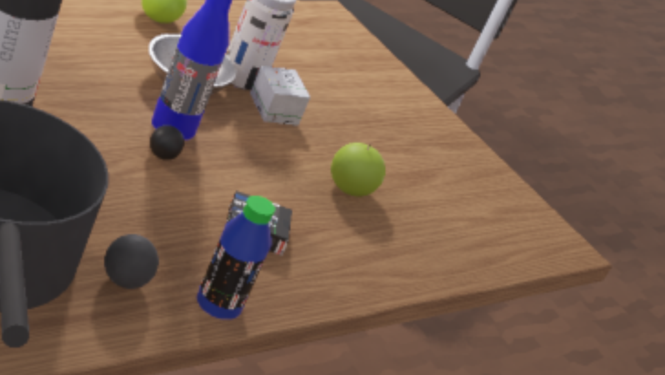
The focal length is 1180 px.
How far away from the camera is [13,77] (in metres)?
1.322

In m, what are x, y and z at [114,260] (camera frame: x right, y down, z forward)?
(-0.223, 0.075, 1.198)

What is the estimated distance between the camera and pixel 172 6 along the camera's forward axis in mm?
1684

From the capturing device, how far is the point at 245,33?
5.260 feet

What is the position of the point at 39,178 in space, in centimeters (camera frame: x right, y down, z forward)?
(-31.7, -0.9, 126.2)

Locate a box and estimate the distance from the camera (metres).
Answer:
(280, 96), 1.584 metres

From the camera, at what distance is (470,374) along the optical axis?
8.383 feet

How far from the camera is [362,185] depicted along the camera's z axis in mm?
1502

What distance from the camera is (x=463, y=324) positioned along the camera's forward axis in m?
2.686

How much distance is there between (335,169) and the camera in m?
1.511

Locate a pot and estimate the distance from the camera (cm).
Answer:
(2, 182), 126.9 cm

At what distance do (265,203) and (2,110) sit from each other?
29.4 cm

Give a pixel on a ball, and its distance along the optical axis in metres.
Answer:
(167,143), 1.415 metres

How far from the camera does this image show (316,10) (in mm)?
1952
